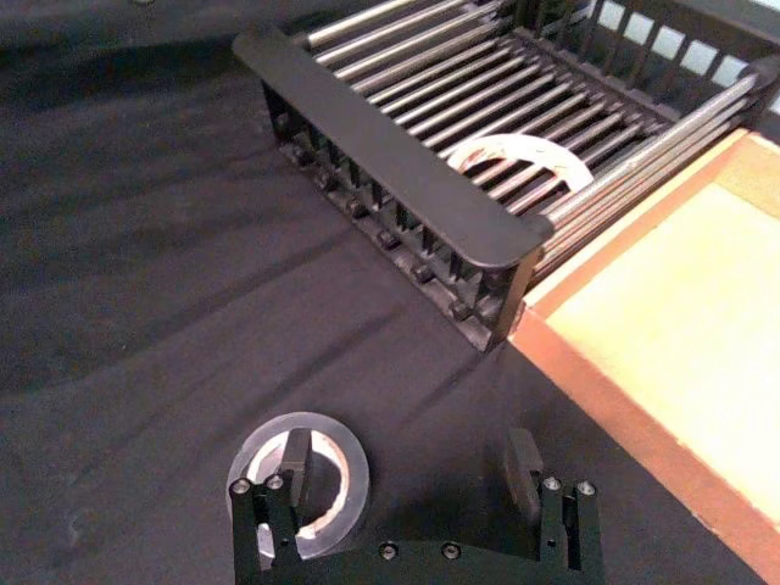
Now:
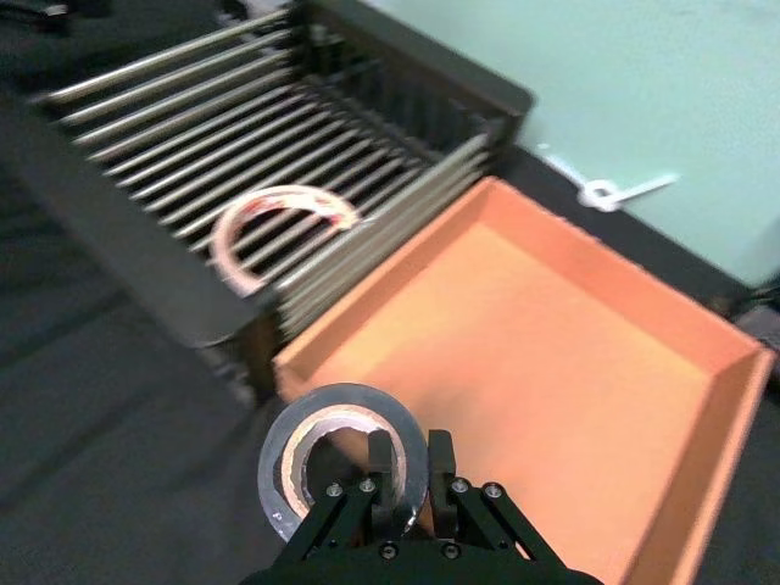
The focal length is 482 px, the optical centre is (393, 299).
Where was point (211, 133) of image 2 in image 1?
[420, 85]
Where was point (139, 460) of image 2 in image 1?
[375, 385]
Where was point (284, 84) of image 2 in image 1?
[490, 38]
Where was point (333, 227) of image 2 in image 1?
[557, 178]
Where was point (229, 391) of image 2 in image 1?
[460, 331]
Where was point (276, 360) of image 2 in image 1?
[525, 299]
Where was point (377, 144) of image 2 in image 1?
[592, 98]
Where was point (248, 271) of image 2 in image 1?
hidden
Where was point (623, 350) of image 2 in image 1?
out of view
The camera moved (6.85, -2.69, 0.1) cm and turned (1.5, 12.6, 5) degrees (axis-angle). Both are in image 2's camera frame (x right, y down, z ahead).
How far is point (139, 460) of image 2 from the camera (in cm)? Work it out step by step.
In image 1: (375, 385)
Lens distortion: small
With the camera's turn undone = (375, 385) rotated by (-1.5, -12.6, -5) degrees = (275, 407)
Parallax in x = 275 − 139 = 136 px
Pixels from centre = 275 − 393 = -118 px
Depth = (focal length × move right − pixels from centre × move ahead) ÷ parallax = (482 × 6.85 − (-118) × 0.1) ÷ 136 = (3301.7 − (-11.8)) ÷ 136 = 3313.5 ÷ 136 = 24.4 cm
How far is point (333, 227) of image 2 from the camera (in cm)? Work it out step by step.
In image 1: (557, 178)
Lens distortion: small
With the camera's turn undone = (557, 178) rotated by (-1.5, -12.6, -5) degrees = (435, 188)
Parallax in x = 435 − 333 = 102 px
Pixels from centre = 435 − 393 = 42 px
Depth = (focal length × move right − pixels from centre × move ahead) ÷ parallax = (482 × 6.85 − 42 × 0.1) ÷ 102 = (3301.7 − 4.2) ÷ 102 = 3297.5 ÷ 102 = 32.3 cm
